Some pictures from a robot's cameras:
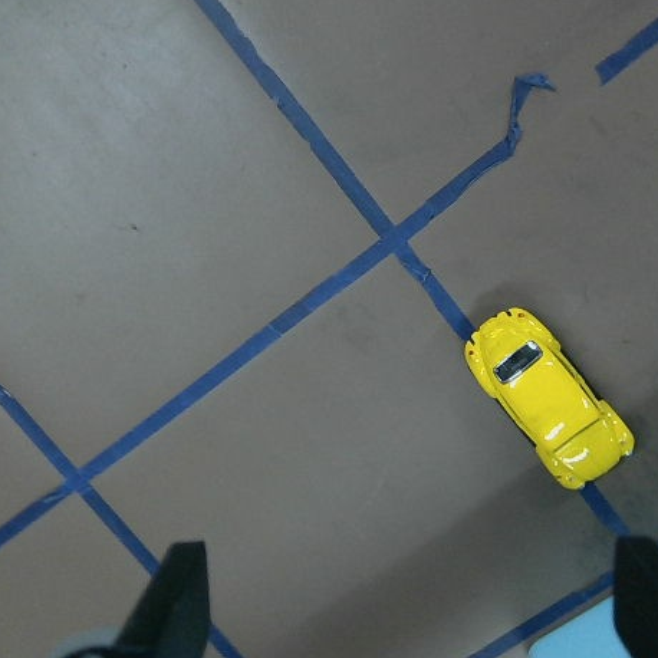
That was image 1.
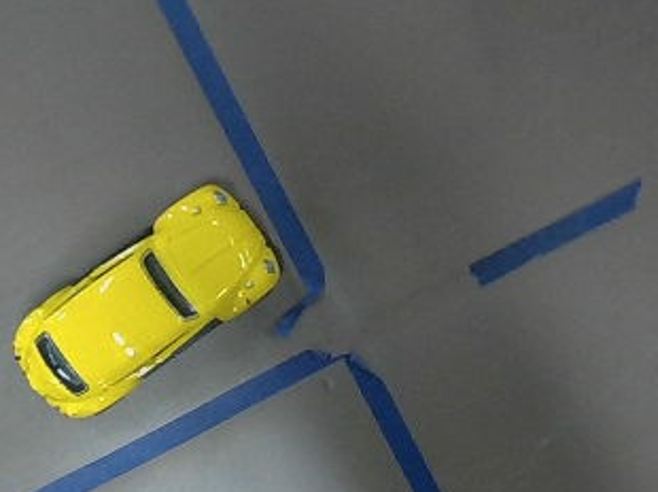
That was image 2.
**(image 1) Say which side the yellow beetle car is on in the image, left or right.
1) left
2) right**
2

